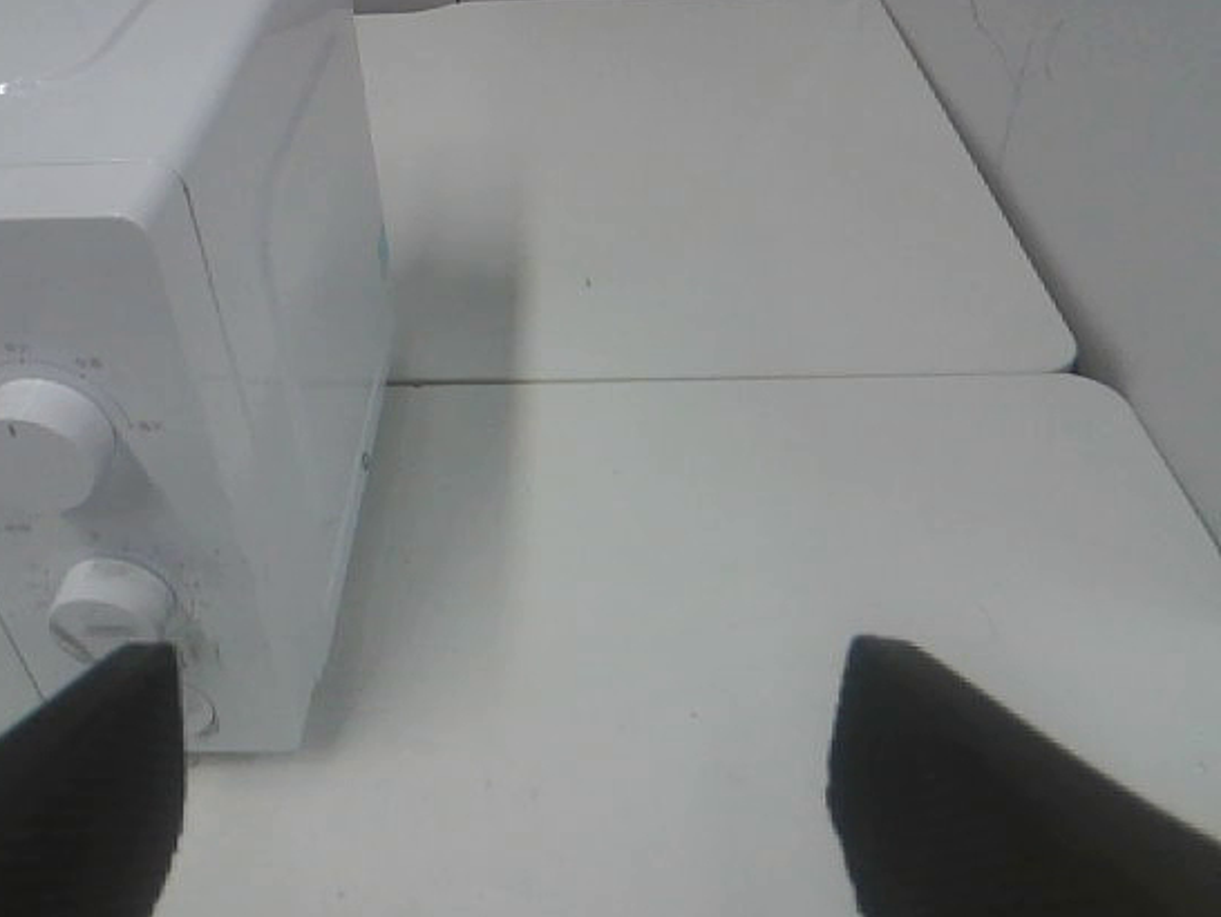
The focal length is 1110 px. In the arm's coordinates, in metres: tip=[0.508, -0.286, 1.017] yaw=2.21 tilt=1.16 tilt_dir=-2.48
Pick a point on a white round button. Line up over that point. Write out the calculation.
White round button: at (41, 439)
Where the gripper would land: below the picture
Gap right in the picture ≈ -0.127 m
Gap up in the picture ≈ 0.156 m
Picture right, in the arm's axes = (cos(yaw), sin(yaw)) = (cos(2.21), sin(2.21)) = (-0.597, 0.803)
Picture up, in the arm's axes = (-sin(yaw), cos(yaw)) = (-0.803, -0.597)
Move = gap right × picture right + gap up × picture up = -0.127 × (-0.597, 0.803) + 0.156 × (-0.803, -0.597) = (-0.049, -0.195) m
New position = tip + move = (0.508, -0.286) + (-0.049, -0.195) = (0.459, -0.481) m
Distance to move = √((-0.049)² + (-0.195)²) = 0.201 m
Lined up already (within 0.02 m)? 0.201 ≥ 0.02, so no
